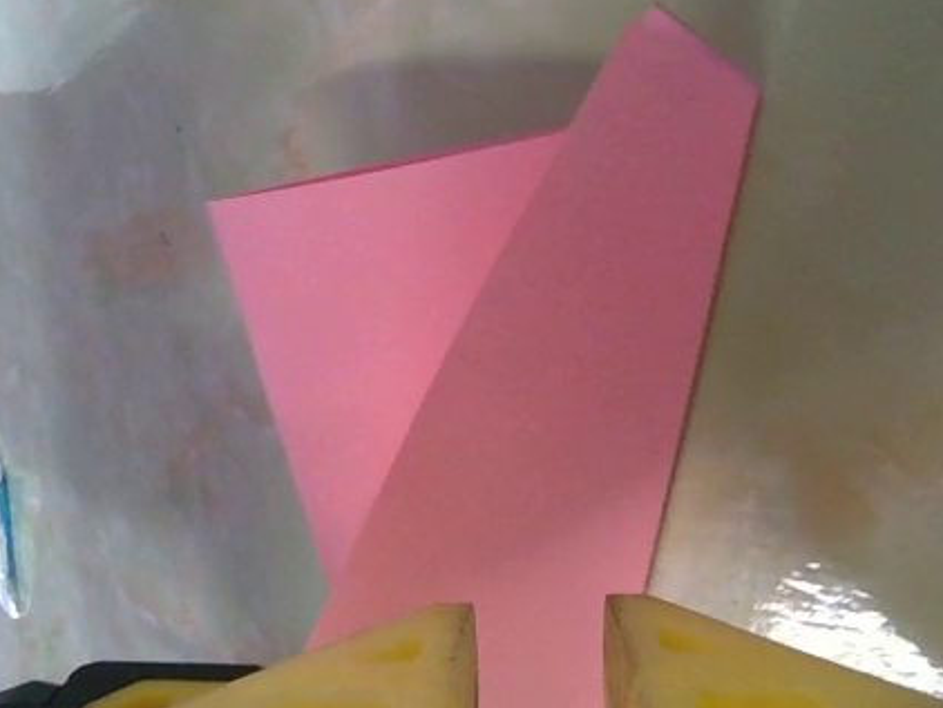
How far is the pink paper at pixel column 519, row 503 from where the fingertips are? Answer: Approx. 0.031 meters.
